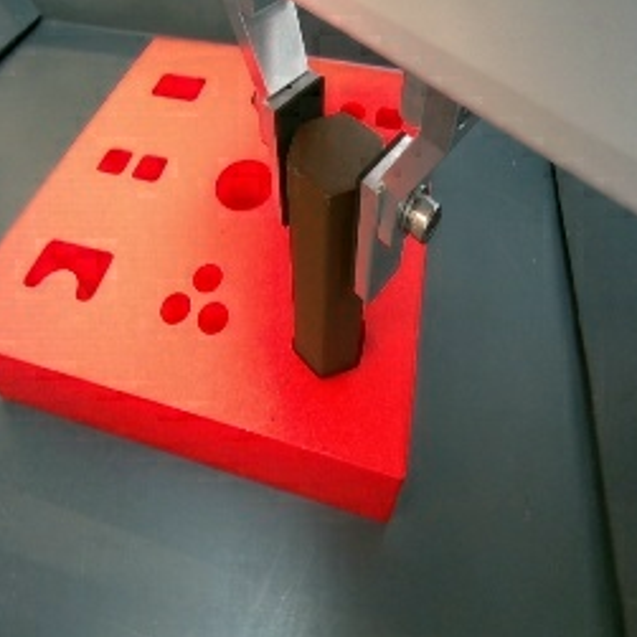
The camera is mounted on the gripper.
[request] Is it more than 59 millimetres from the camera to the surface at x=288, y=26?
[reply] yes
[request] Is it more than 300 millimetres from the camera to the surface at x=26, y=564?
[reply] no
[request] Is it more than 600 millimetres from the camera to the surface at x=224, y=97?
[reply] no
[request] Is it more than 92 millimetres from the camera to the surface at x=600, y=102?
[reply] no
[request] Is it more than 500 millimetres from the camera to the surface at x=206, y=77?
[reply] no
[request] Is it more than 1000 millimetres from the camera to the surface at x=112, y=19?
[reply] no
